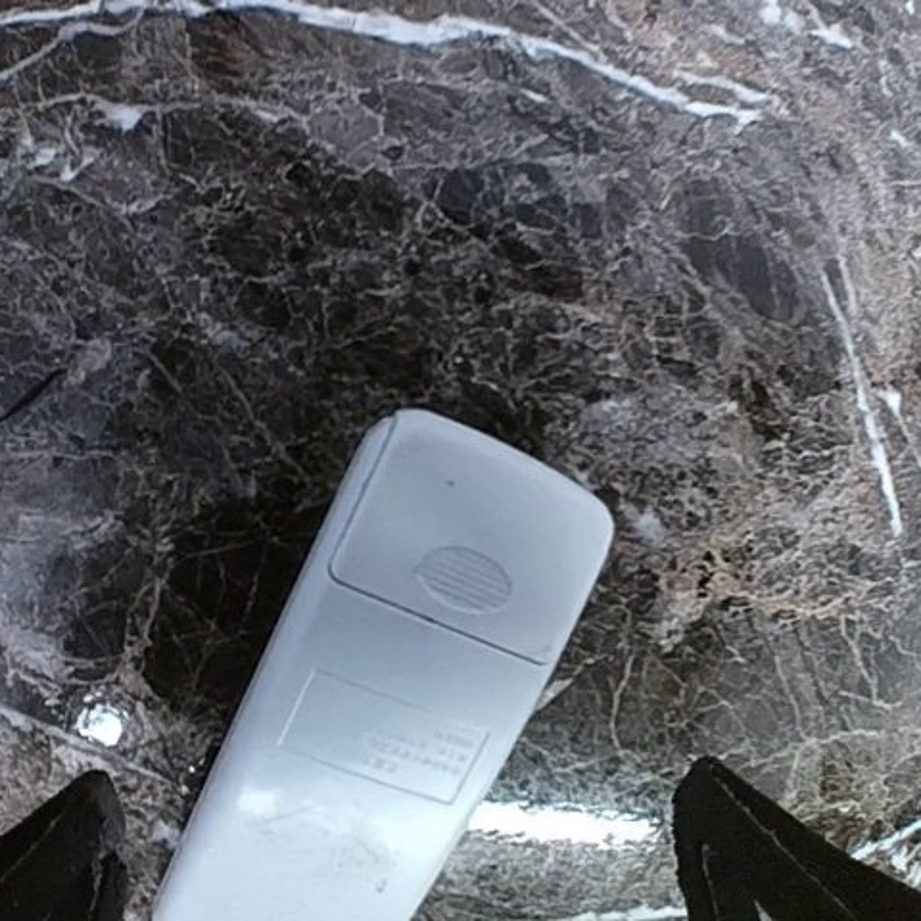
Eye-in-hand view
From the hand camera, give the wide white remote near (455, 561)'s vertical offset from the gripper centerline.
A) 2.2 centimeters down
B) 2.2 centimeters up
Answer:
B
Tell me how much farther the gripper must advance to line up with the wide white remote.
A) 1.9 centimeters
B) 0.4 centimeters
C) 0.9 centimeters
D) 3.9 centimeters
Answer:
D
How far do I shift left or right to line up with the wide white remote?
Answer:
1.0 centimeters right
